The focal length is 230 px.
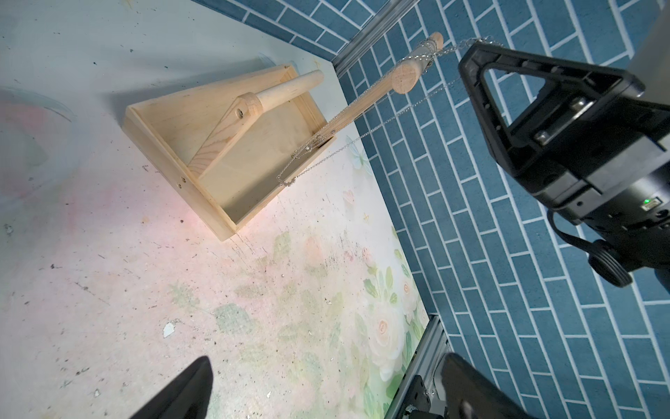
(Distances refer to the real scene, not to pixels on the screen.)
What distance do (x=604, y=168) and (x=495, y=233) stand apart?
50.1 cm

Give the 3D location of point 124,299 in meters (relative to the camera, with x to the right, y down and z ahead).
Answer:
(-0.185, 0.064, 0.214)

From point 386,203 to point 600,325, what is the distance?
1.654 feet

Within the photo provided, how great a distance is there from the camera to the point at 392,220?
2.289 feet

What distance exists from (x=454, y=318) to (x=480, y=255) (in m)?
0.195

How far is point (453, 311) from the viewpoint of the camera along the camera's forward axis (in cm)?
66.0

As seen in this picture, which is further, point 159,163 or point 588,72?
point 159,163

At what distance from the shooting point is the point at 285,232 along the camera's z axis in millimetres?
364

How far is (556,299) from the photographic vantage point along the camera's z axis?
511 mm

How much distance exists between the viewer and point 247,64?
400 mm

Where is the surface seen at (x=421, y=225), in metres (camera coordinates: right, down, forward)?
(0.260, 0.002, 0.652)

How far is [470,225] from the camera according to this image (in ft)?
1.891

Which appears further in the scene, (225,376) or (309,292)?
(309,292)

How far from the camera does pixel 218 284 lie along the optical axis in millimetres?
275

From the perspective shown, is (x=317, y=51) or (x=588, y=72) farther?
(x=317, y=51)

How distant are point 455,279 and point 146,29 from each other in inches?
29.90

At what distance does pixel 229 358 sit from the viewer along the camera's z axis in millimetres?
262
